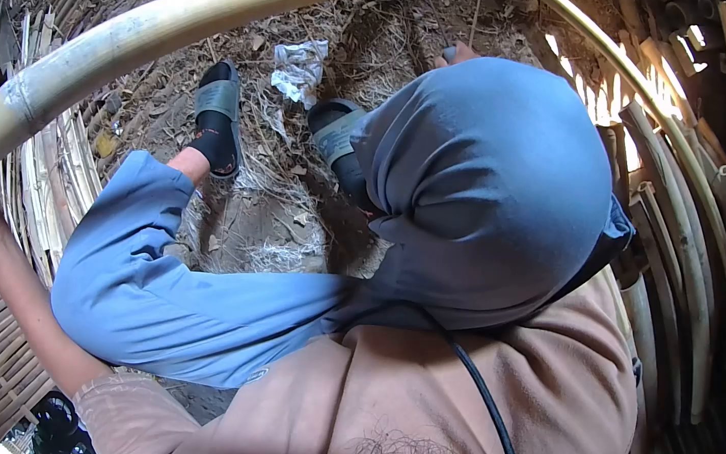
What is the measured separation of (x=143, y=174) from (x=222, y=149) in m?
0.24

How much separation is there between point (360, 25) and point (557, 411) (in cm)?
69.2

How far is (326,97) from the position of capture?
0.62 meters

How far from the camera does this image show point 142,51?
20.7cm

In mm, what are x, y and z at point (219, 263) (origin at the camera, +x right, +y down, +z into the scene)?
(-385, 103, 782)

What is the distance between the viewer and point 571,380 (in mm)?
156

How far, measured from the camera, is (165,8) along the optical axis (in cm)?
21.0

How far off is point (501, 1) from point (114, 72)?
751 mm

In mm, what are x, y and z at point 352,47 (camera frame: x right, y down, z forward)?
(-13, -375, 582)

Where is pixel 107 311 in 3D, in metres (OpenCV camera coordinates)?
(-0.275, 0.101, 0.250)

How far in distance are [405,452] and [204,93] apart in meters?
0.74

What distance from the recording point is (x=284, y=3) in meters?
0.32

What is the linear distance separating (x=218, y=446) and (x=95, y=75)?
34.5 centimetres

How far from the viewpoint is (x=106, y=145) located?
71.8cm

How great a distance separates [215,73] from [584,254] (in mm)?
761

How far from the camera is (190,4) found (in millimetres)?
226

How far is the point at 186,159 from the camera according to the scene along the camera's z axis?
51.2 cm

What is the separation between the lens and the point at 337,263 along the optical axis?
2.465 ft
